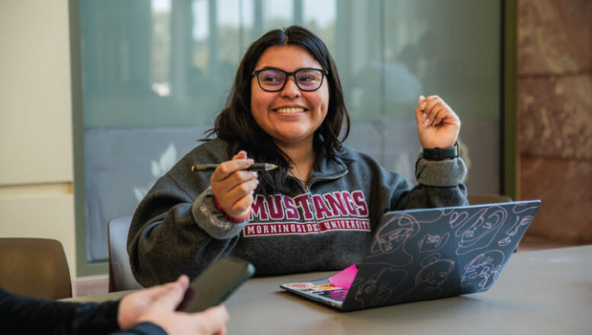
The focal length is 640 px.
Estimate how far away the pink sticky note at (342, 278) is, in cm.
129.5
